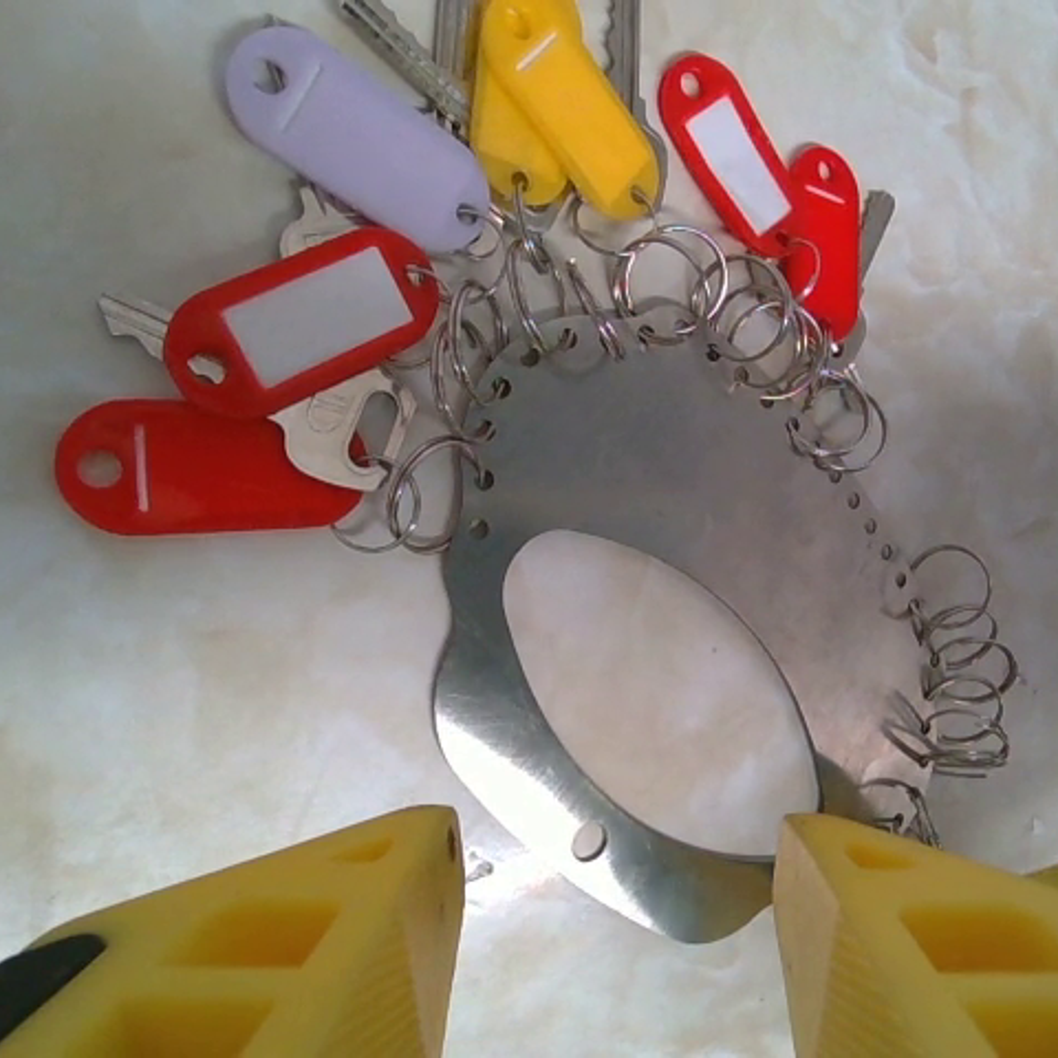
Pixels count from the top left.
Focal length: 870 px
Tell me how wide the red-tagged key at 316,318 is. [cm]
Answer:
2.2 cm
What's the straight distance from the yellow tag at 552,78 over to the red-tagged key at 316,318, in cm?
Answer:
6.9 cm
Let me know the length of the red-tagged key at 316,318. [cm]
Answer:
4.8 cm
